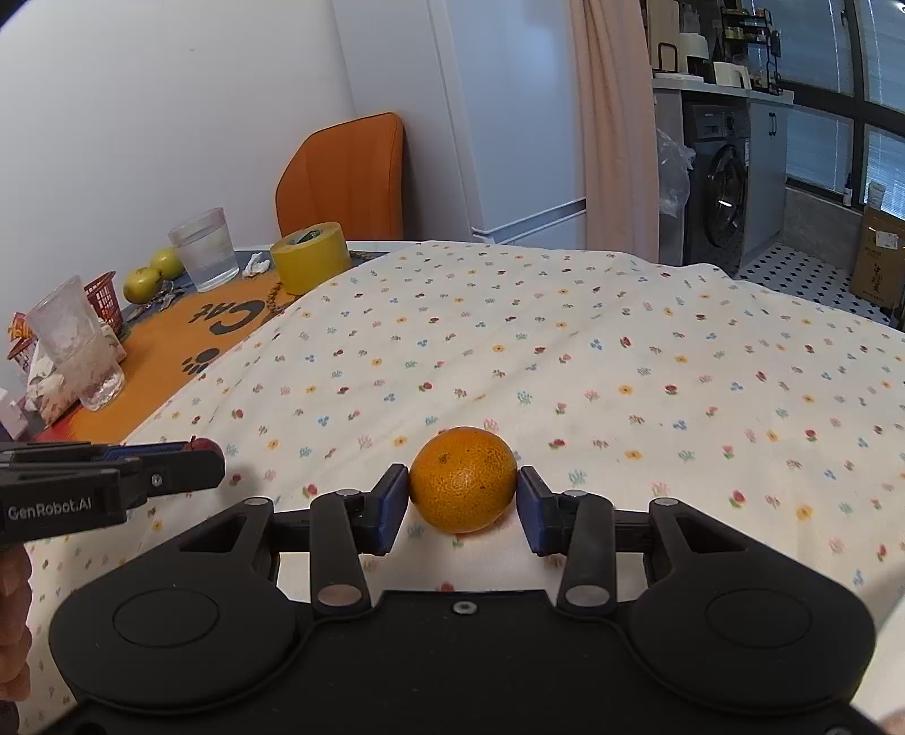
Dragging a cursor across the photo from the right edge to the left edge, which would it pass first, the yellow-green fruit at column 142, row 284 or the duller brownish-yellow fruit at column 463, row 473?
the duller brownish-yellow fruit
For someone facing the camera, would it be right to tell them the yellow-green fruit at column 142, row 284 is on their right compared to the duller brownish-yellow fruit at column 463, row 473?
yes
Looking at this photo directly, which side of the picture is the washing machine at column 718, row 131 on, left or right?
right
